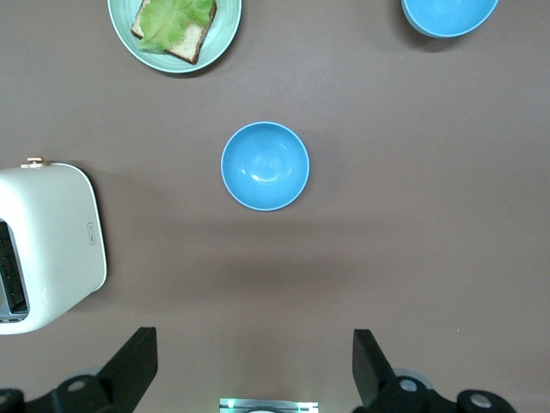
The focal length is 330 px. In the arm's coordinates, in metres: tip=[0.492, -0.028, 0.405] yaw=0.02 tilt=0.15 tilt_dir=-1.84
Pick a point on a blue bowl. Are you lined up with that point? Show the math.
Blue bowl: at (265, 166)
Where the gripper would land: (281, 193)
Error right in the image ≈ -0.027 m
Error up in the image ≈ 0.042 m
Image right, in the arm's axes = (cos(yaw), sin(yaw)) = (cos(0.02), sin(0.02)) = (1.000, 0.020)
Image up, in the arm's axes = (-sin(yaw), cos(yaw)) = (-0.020, 1.000)
Move = error right * image right + error up * image up = -0.027 * (1.000, 0.020) + 0.042 * (-0.020, 1.000) = (-0.028, 0.041) m
New position = tip + move = (0.492, -0.028) + (-0.028, 0.041) = (0.464, 0.013) m
Distance to move = sqrt((-0.028)^2 + 0.041^2) = 0.050 m
Lined up (within 0.02 m)? 0.050 >= 0.02, so no
